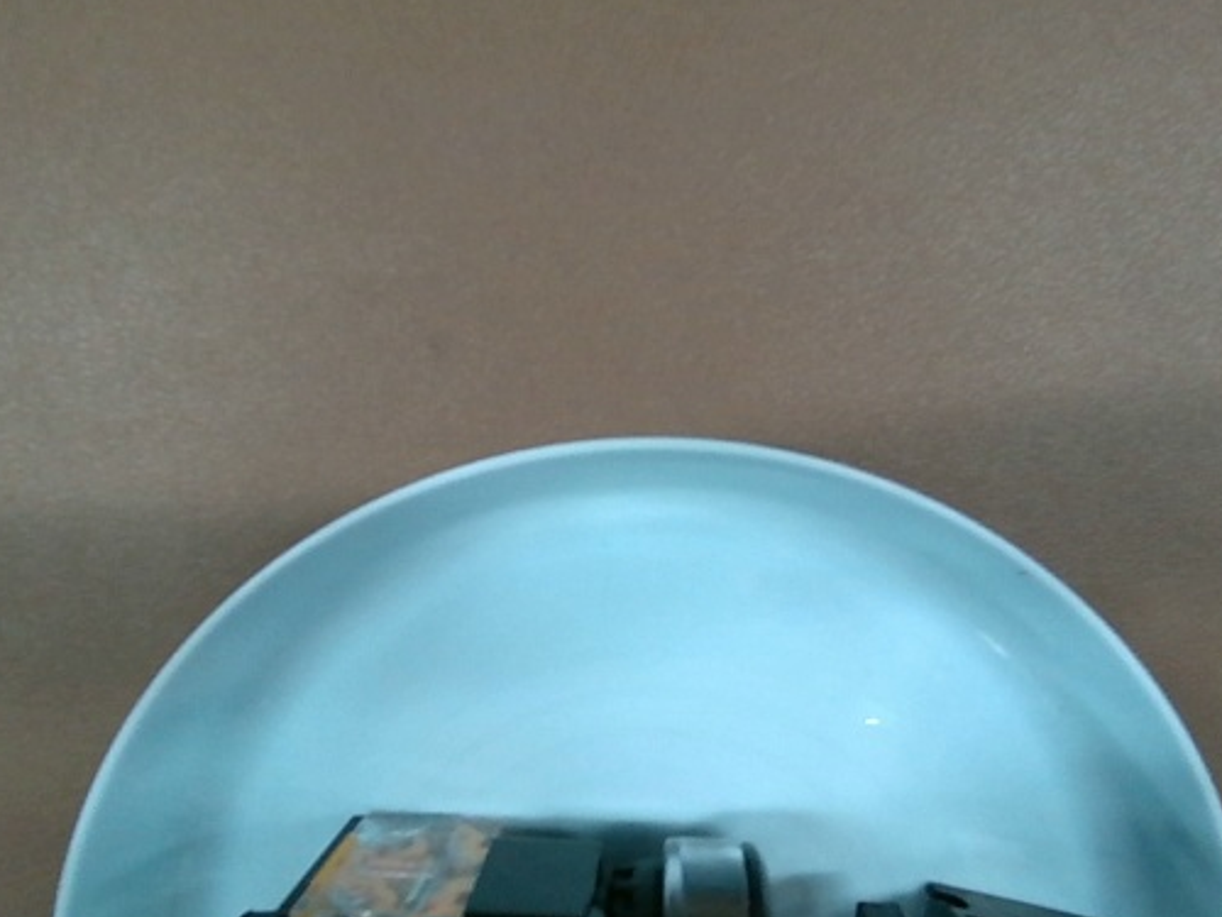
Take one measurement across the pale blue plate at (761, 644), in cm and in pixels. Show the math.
True span ≈ 16.5 cm
Opposite edges: (91, 792), (1213, 792)
Span in pixels = 1213 - 91 = 1122 px
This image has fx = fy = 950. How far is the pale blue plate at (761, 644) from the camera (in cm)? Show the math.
Depth = focal length · true span / span in pixels = 950 · 16.5 / 1122 = 14.0 cm
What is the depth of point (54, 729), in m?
0.158
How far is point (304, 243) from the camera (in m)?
0.147
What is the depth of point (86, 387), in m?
0.150
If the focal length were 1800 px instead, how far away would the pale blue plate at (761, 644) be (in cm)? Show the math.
Depth = focal length · true span / span in pixels = 1800 · 16.5 / 1122 = 26.5 cm
